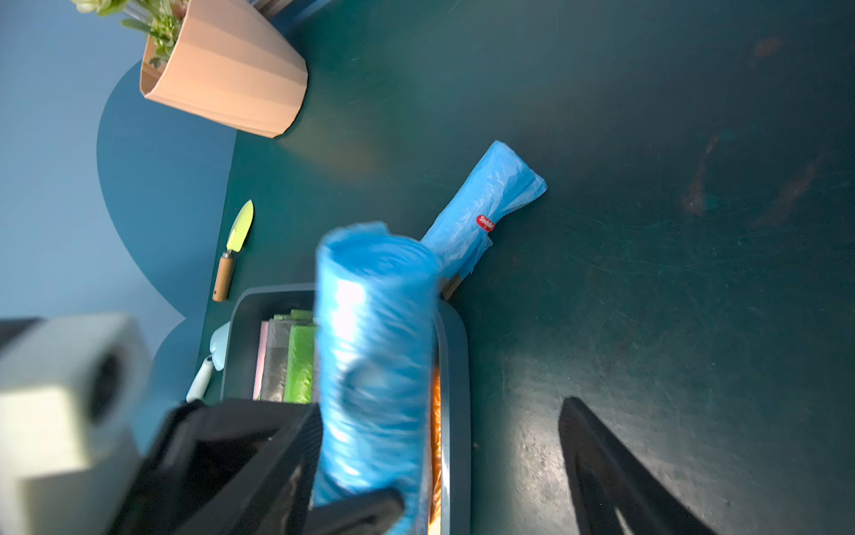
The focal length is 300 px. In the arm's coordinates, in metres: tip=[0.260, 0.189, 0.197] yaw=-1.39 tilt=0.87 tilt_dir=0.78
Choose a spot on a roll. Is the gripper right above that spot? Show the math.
Roll: pixel (375, 353)
Spot straight below the gripper: (560, 368)
Gap right in the image ≈ -0.027 m
Gap up in the image ≈ 0.021 m
Image right, in the arm's axes = (cos(yaw), sin(yaw)) = (cos(-1.39), sin(-1.39)) = (0.180, -0.984)
Image up, in the arm's axes = (-sin(yaw), cos(yaw)) = (0.984, 0.180)
Move = gap right * image right + gap up * image up = -0.027 * (0.180, -0.984) + 0.021 * (0.984, 0.180) = (0.016, 0.030) m
Target = tip + move = (0.260, 0.189) + (0.016, 0.030) = (0.276, 0.219) m
Distance to move = sqrt(0.016^2 + 0.030^2) = 0.034 m
Lined up (within 0.02 m)? 0.034 >= 0.02, so no
